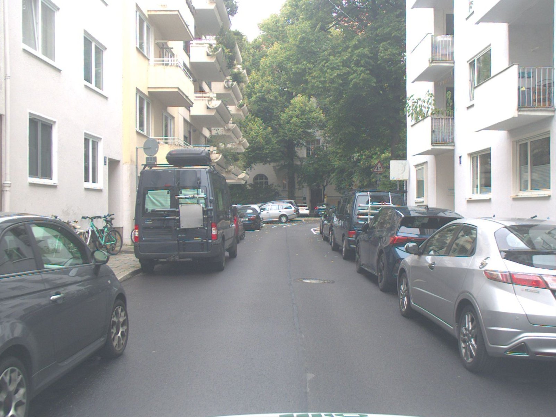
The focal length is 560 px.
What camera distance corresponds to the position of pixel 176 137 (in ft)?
88.5

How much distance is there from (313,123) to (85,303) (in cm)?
5210

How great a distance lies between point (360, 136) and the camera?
33976 millimetres

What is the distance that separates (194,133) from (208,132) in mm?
5430

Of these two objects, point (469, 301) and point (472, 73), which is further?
point (472, 73)

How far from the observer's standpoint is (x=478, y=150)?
16.5m

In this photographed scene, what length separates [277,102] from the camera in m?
57.9

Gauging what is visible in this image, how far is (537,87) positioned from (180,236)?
376 inches

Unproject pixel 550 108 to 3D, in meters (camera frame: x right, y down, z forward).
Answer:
(5.76, -2.01, 11.66)

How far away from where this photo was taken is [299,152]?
69974 mm

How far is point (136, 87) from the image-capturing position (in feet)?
65.2

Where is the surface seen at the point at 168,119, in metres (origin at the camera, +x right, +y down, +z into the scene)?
(-5.05, -3.91, 26.00)

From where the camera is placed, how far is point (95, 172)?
17.1 m

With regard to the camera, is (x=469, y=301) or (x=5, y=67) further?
(x=5, y=67)

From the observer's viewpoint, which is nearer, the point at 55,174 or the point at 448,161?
the point at 55,174

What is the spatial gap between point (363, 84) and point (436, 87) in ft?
26.5

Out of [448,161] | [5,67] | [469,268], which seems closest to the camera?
[469,268]

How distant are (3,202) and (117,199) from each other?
7610 mm

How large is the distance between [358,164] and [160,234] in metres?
45.1

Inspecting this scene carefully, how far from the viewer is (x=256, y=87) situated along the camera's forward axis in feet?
190

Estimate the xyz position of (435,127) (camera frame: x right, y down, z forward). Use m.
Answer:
(5.26, -2.59, 18.57)

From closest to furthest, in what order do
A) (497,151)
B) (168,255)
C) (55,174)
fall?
(168,255)
(55,174)
(497,151)

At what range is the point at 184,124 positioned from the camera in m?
28.8
